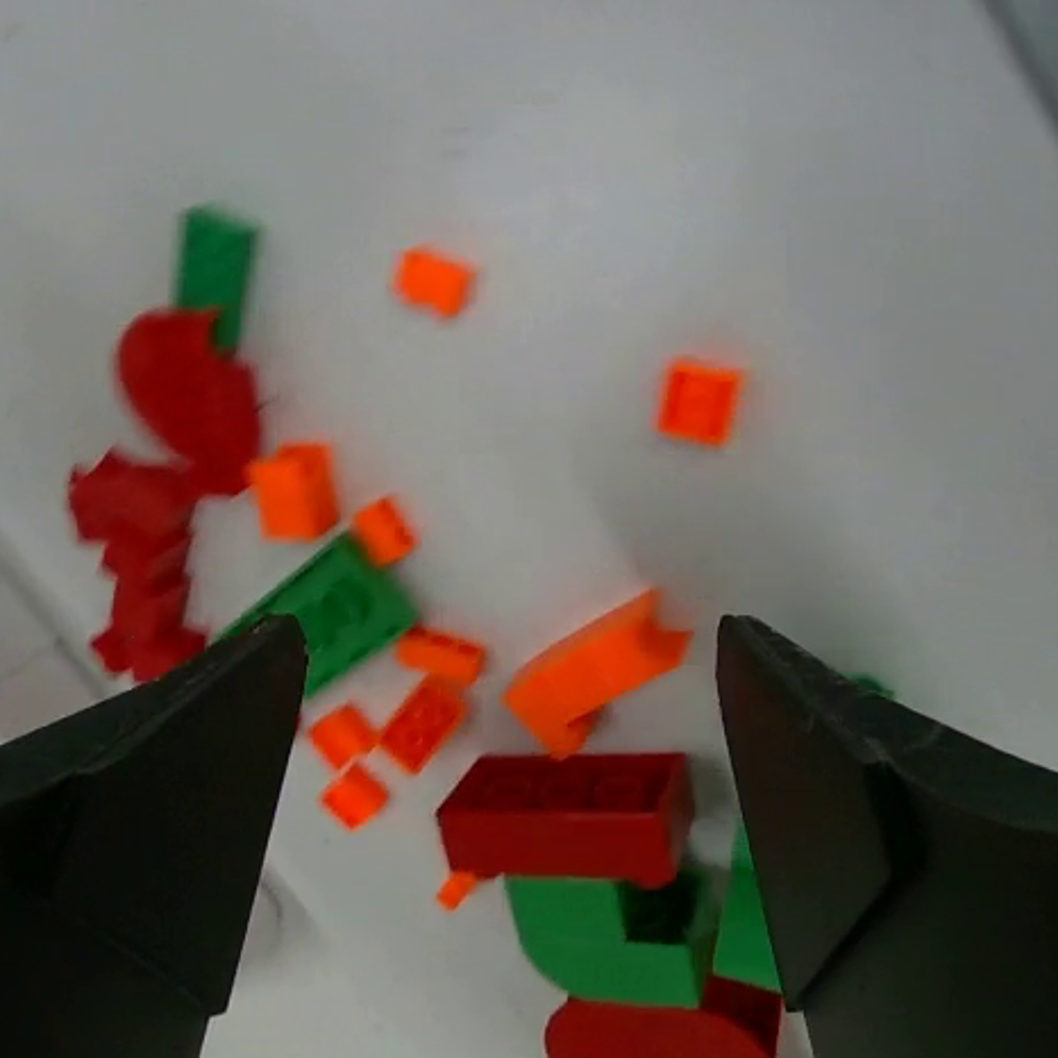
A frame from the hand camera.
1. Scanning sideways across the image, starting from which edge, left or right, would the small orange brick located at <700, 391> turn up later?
left
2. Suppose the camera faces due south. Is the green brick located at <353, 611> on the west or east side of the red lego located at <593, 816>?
east
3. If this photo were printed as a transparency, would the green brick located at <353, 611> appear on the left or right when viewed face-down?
right
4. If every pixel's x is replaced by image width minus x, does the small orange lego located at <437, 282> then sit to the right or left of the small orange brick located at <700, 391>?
right
